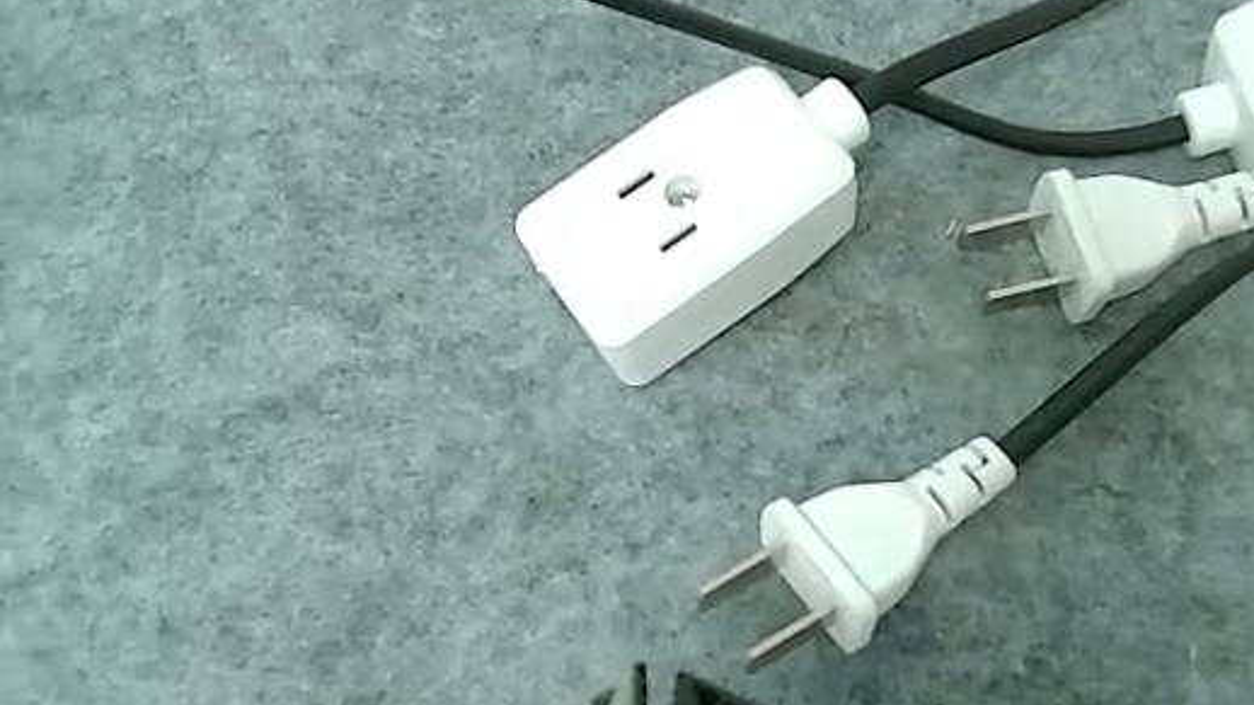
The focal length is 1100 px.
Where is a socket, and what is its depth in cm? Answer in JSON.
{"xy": [693, 219], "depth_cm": 15.0}
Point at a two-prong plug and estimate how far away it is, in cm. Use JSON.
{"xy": [848, 558], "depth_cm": 14.2}
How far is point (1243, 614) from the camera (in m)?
0.152
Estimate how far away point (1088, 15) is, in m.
0.178
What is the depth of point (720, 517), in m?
0.154
